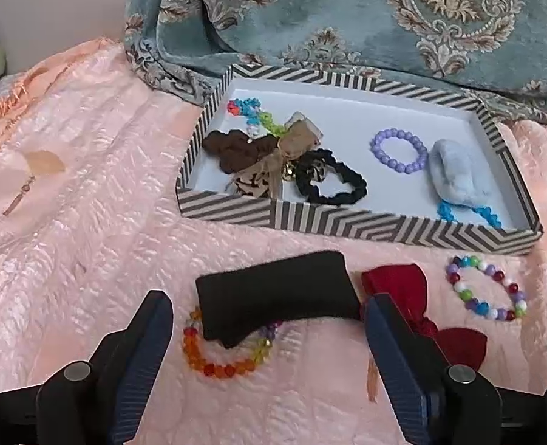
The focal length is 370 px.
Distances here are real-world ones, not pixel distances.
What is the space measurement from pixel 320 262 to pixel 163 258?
121 millimetres

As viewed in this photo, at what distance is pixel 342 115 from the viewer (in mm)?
430

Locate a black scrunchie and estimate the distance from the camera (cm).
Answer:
(329,177), 35.8 cm

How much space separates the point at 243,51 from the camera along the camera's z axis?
0.492m

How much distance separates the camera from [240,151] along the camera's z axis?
13.72 inches

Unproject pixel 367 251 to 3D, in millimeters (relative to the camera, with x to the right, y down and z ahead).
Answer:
(78, 24, 303)

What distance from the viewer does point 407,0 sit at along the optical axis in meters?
0.425

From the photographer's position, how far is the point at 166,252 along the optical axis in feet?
0.939

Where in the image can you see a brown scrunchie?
(238, 148)

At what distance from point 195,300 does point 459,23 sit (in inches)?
19.51

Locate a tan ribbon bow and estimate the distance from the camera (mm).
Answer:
(293,144), 344 mm

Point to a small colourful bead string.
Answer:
[250, 113]

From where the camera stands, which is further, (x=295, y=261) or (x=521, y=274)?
(x=521, y=274)

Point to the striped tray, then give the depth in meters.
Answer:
(350, 227), 0.297 meters

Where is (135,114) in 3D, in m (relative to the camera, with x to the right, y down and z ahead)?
(-0.166, -0.129, 0.416)

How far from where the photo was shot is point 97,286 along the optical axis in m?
0.259

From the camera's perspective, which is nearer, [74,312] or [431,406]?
[431,406]

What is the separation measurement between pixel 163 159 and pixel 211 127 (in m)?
0.061

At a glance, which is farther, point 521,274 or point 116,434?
point 521,274

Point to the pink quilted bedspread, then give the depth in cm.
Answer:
(41, 238), 25.8 cm

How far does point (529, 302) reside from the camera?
10.11 inches

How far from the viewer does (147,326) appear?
9.3 cm

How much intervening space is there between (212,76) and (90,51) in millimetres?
233
